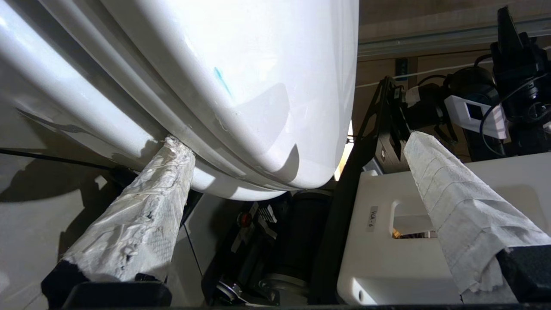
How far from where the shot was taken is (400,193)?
0.368 m

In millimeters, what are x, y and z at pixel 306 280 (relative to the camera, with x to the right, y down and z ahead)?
(46, 174, 406)

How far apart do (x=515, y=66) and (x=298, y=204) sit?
1.492ft

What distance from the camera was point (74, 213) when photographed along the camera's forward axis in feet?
1.520

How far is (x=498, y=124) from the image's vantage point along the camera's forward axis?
0.523 metres

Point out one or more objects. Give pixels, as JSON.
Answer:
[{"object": "lid", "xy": [241, 73]}]

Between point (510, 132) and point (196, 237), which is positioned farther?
point (510, 132)

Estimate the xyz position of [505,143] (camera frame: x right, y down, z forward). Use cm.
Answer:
(47.3, -3.8, 56.1)

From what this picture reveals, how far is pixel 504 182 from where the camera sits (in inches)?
11.99

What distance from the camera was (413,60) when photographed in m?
1.281

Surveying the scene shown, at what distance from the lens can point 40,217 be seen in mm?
424

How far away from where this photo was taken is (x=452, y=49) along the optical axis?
1.226 metres

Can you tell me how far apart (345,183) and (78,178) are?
449 millimetres

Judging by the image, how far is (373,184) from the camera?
0.404 m

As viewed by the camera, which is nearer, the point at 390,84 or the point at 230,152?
the point at 230,152

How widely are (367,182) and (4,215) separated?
20.53 inches

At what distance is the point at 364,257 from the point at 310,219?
13.8 cm
